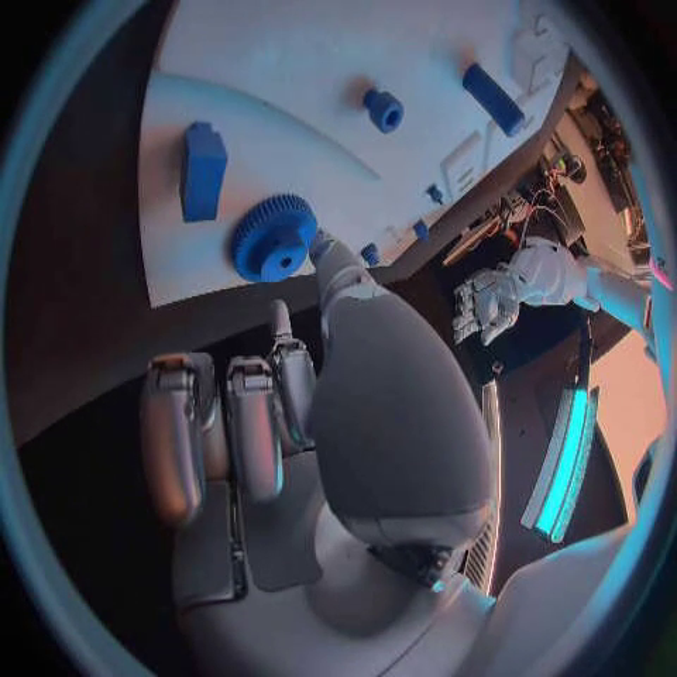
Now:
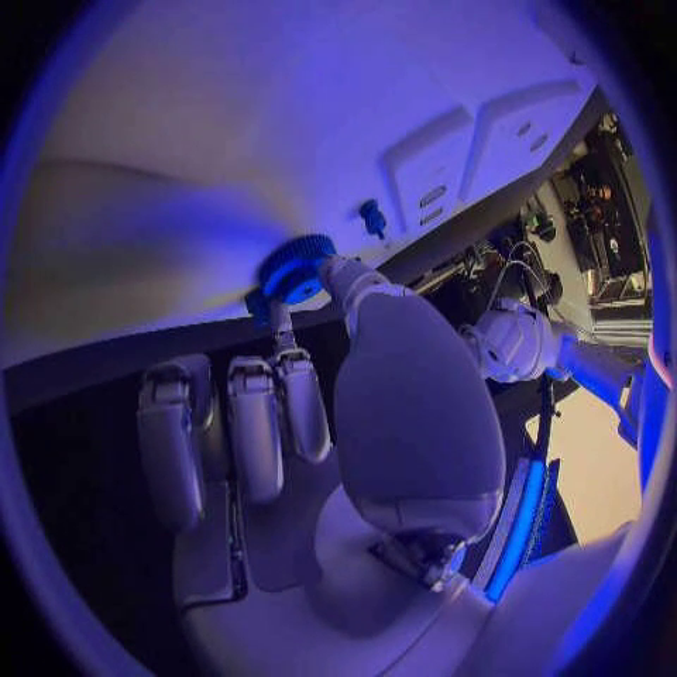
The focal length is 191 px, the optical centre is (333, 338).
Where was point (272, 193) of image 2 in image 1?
[398, 188]
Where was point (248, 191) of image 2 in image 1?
[391, 187]
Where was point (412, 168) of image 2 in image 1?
[455, 166]
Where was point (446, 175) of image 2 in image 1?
[473, 161]
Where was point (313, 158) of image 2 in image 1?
[416, 171]
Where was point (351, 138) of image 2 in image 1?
[431, 161]
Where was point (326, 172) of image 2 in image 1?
[419, 176]
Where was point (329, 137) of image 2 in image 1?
[424, 162]
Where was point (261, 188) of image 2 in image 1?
[395, 186]
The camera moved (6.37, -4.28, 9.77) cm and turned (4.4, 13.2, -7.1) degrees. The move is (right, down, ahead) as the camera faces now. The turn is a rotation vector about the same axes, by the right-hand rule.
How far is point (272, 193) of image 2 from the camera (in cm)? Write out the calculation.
Same point in image 1: (398, 188)
Lens distortion: too large to triangulate
Estimated depth ≈ 7.4 cm
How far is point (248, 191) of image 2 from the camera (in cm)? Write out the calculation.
Same point in image 1: (391, 187)
Lens distortion: too large to triangulate
Estimated depth ≈ 6.5 cm
